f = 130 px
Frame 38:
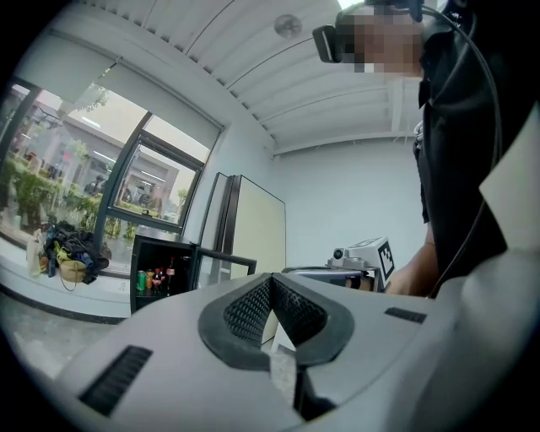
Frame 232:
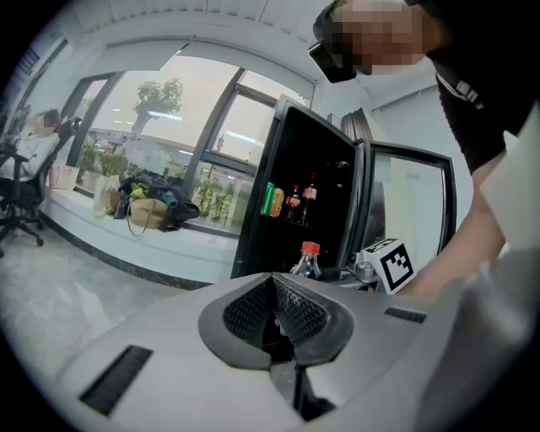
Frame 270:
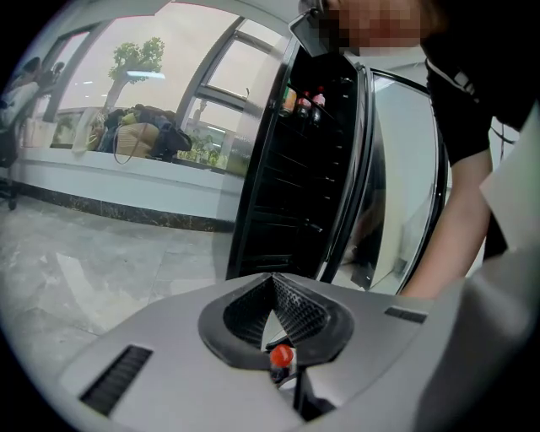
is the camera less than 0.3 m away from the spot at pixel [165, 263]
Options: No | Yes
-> No
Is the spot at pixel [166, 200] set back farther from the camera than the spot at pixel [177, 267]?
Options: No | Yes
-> Yes
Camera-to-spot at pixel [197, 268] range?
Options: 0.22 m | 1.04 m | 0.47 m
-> 0.47 m
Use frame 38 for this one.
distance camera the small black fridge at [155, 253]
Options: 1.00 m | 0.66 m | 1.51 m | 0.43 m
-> 0.66 m
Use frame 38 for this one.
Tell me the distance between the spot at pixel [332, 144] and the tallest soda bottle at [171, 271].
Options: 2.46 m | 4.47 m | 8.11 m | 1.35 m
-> 2.46 m
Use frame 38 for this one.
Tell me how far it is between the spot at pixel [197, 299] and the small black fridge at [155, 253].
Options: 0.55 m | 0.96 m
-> 0.96 m
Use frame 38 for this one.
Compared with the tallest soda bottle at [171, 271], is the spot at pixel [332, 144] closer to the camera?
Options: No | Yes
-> No
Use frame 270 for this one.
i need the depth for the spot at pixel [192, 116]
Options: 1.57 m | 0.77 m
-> 0.77 m
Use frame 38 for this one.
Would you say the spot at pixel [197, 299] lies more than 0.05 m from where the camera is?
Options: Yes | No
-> Yes
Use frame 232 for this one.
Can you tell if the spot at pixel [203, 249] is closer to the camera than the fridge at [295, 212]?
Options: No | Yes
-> No
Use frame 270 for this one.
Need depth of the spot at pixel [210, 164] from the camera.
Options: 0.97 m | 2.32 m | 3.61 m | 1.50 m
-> 0.97 m
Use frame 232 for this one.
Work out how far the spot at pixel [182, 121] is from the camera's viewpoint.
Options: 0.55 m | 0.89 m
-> 0.89 m
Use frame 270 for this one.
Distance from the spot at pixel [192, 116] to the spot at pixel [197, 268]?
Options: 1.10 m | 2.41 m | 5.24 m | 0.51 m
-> 1.10 m
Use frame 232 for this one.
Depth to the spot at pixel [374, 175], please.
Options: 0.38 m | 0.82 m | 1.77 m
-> 0.38 m
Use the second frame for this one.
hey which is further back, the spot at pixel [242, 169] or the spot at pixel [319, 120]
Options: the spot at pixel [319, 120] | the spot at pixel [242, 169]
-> the spot at pixel [242, 169]
